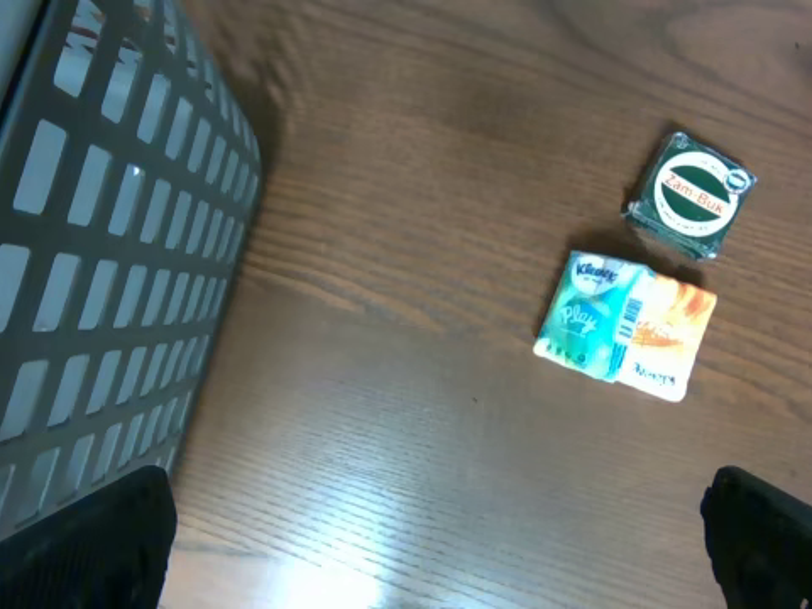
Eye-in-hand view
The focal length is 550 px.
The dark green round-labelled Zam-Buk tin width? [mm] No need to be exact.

Around 63 millimetres across.

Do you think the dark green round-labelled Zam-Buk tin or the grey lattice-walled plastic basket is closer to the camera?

The grey lattice-walled plastic basket, it seems.

